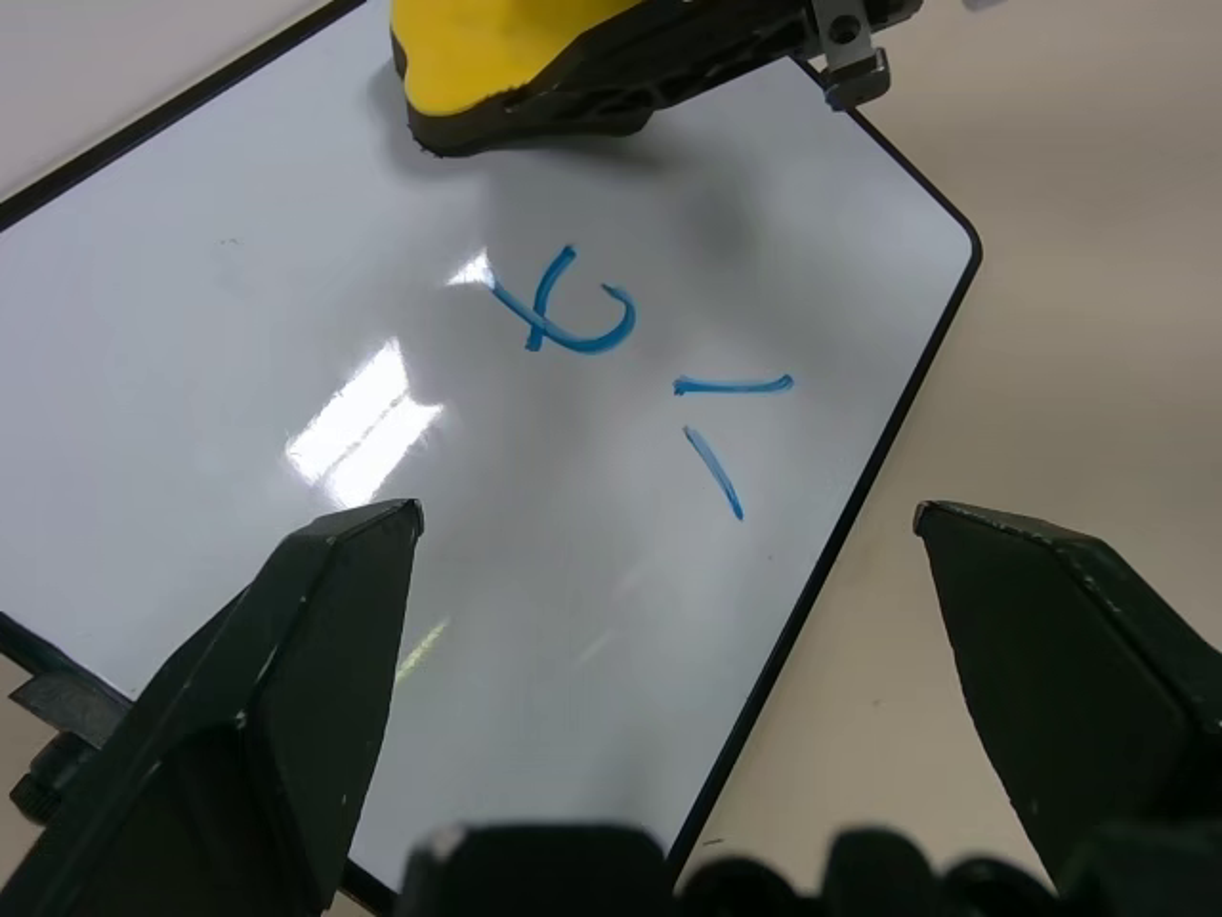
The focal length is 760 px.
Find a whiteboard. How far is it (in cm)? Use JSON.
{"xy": [256, 329], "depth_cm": 16.0}
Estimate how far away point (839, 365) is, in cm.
22.5
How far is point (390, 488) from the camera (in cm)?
16.2
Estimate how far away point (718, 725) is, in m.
0.18
